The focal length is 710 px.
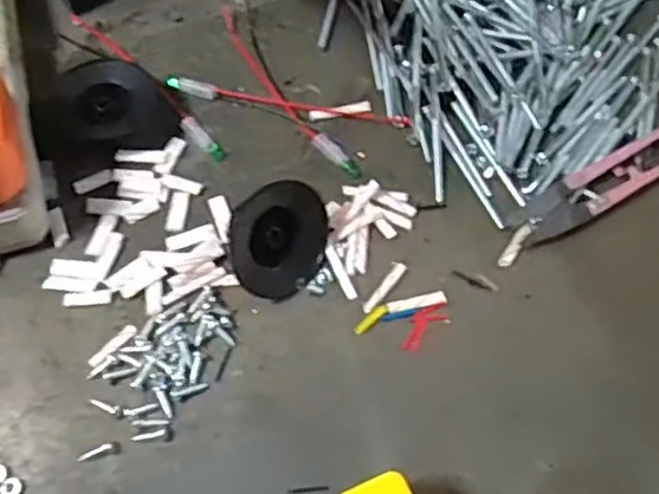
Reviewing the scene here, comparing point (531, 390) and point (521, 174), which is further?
point (521, 174)

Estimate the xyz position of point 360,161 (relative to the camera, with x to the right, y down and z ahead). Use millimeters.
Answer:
(14, -40, 336)

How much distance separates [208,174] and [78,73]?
81 millimetres

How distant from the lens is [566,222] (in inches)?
12.47

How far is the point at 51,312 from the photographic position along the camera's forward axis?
11.54 inches

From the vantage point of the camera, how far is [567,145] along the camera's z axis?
341mm

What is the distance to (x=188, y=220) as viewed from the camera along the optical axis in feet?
1.035

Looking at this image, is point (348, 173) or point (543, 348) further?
point (348, 173)

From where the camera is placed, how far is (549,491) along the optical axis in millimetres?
268

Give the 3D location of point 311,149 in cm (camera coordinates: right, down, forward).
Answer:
(-0.9, -4.6, 33.7)

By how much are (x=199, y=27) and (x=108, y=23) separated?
49 millimetres

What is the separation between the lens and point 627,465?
27.6cm

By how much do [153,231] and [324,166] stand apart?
0.280 feet

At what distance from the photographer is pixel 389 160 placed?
33.9 centimetres

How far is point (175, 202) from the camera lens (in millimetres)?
320

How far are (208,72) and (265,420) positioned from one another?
180 millimetres

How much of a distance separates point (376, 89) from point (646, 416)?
7.38 inches

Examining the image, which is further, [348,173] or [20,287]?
[348,173]

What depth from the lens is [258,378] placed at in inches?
11.20

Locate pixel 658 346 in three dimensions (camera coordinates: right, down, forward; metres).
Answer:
(0.132, 0.040, 0.298)

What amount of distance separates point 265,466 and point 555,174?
183 mm
